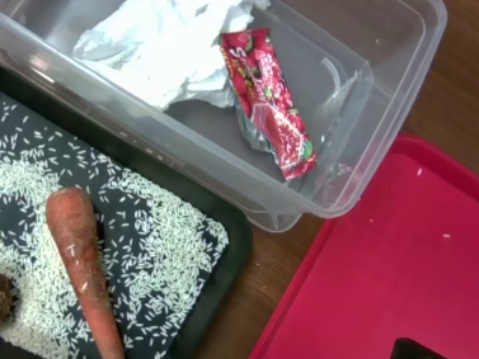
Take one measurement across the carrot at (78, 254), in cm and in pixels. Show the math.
True size ≈ 13.1 cm
Opposite edges: (64, 189), (100, 355)
Size in the image = √((100 − 64)² + (355 − 189)²) = 170 px
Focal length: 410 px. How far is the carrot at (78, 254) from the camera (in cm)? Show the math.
Depth = focal length × true size ÷ size in the image = 410 × 13.1 ÷ 170 = 31.6 cm
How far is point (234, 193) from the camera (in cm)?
35.4
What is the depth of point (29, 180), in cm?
33.8
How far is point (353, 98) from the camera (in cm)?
37.5
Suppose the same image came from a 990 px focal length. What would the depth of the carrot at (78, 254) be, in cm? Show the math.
Depth = focal length × true size ÷ size in the image = 990 × 13.1 ÷ 170 = 76.3 cm
